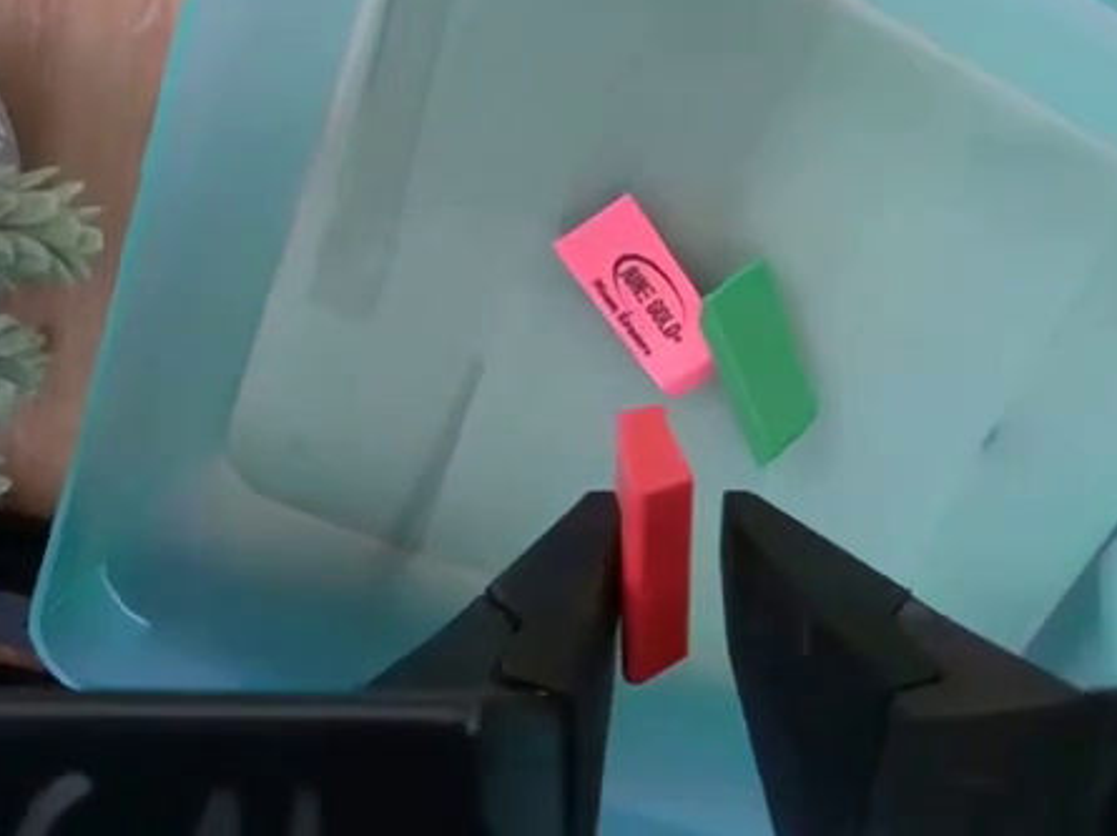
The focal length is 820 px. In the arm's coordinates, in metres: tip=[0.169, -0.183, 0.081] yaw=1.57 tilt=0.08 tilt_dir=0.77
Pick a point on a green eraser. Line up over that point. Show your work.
Green eraser: pixel (744, 322)
Spot straight below the gripper: (631, 321)
Offset right in the picture ≈ 0.026 m
Offset up in the picture ≈ 0.000 m
Picture right, in the arm's axes = (cos(yaw), sin(yaw)) = (cos(1.57), sin(1.57)) = (0.001, 1.000)
Picture up, in the arm's axes = (-sin(yaw), cos(yaw)) = (-1.000, 0.001)
Move = offset right × picture right + offset up × picture up = 0.026 × (0.001, 1.000) + 0.000 × (-1.000, 0.001) = (0.000, 0.026) m
Target = tip + move = (0.169, -0.183) + (0.000, 0.026) = (0.169, -0.157) m
Length of the move = √(0.000² + 0.026²) = 0.026 m
Already lined up (within 0.02 m)? 0.026 ≥ 0.02, so no
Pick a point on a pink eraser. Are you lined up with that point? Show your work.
Pink eraser: pixel (616, 257)
Spot straight below the gripper: (631, 321)
Offset right in the picture ≈ -0.004 m
Offset up in the picture ≈ 0.016 m
Picture right, in the arm's axes = (cos(yaw), sin(yaw)) = (cos(1.57), sin(1.57)) = (0.001, 1.000)
Picture up, in the arm's axes = (-sin(yaw), cos(yaw)) = (-1.000, 0.001)
Move = offset right × picture right + offset up × picture up = -0.004 × (0.001, 1.000) + 0.016 × (-1.000, 0.001) = (-0.016, -0.004) m
Target = tip + move = (0.169, -0.183) + (-0.016, -0.004) = (0.153, -0.187) m
Length of the move = √((-0.016)² + (-0.004)²) = 0.016 m
Lined up (within 0.02 m)? 0.016 < 0.02, so yes
